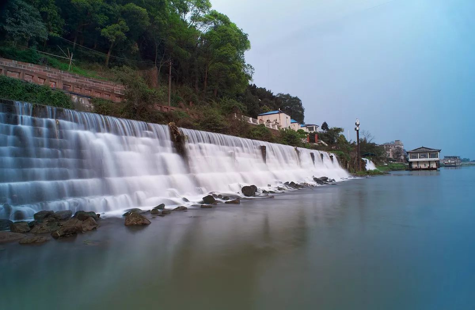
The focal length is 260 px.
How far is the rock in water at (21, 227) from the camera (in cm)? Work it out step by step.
Opposite edges: (10, 227), (30, 227)
Physical span ≈ 39.5 cm
Span in pixels = 30 − 10 = 20 px
Distance from the camera = focal length × physical span / span in pixels = 260 × 39.5 / 20 = 513.5 cm
